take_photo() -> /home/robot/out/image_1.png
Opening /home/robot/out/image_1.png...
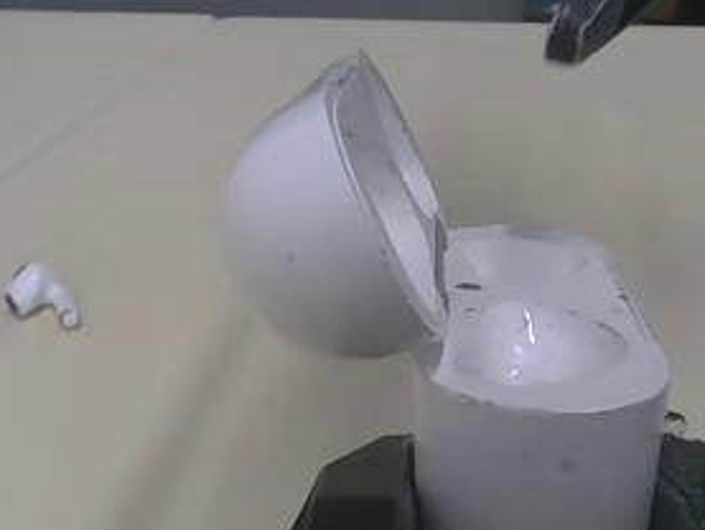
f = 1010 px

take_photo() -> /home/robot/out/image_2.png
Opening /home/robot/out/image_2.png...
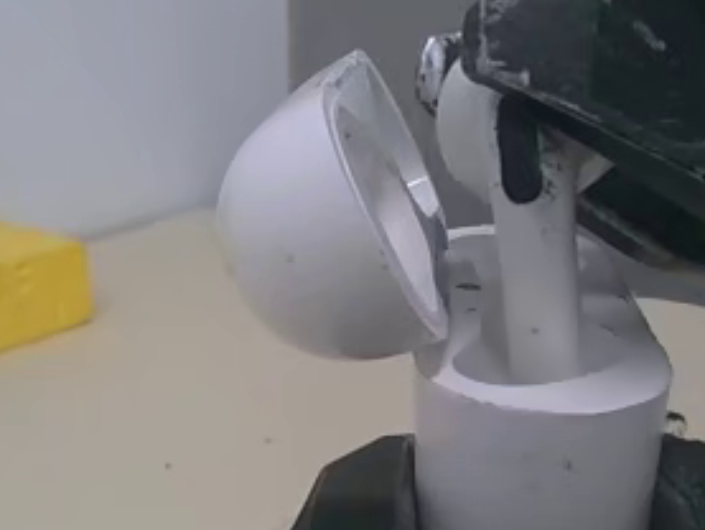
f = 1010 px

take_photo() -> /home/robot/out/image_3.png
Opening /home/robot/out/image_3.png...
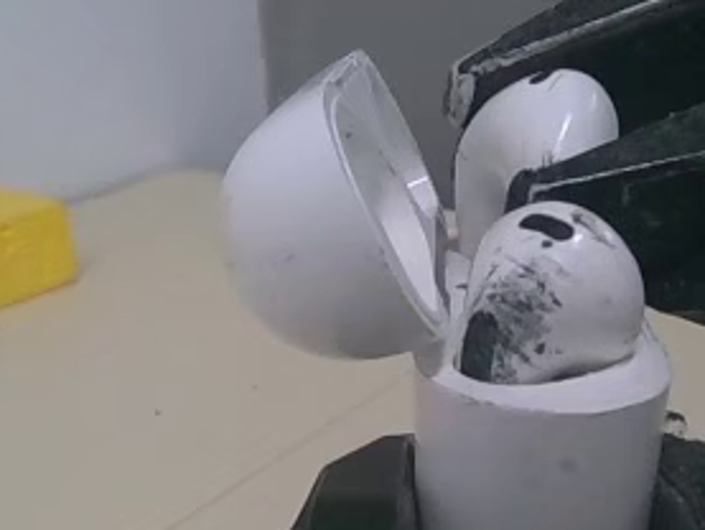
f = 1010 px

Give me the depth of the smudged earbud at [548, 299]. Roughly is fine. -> Roughly 3 inches.
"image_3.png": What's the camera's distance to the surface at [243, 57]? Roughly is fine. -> Close to 34 inches.
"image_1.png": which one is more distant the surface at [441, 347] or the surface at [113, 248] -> The surface at [113, 248], by depth.
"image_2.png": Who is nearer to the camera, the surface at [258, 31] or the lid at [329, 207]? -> The lid at [329, 207] is nearer the lens.
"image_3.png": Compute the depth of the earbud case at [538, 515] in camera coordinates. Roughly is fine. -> Estimated at 3 inches.
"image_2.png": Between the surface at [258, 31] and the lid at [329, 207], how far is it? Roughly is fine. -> I'd say 31 inches.
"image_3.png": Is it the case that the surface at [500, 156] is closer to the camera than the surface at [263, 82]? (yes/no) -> Yes.
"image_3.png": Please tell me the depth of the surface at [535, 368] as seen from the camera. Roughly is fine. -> About 3 inches from the camera.
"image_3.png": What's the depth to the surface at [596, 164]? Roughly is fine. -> The camera is 4 inches from the surface at [596, 164].
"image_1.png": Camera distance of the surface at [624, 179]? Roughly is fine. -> Looks like 15 inches.
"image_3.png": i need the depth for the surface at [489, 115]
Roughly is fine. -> Close to 4 inches.
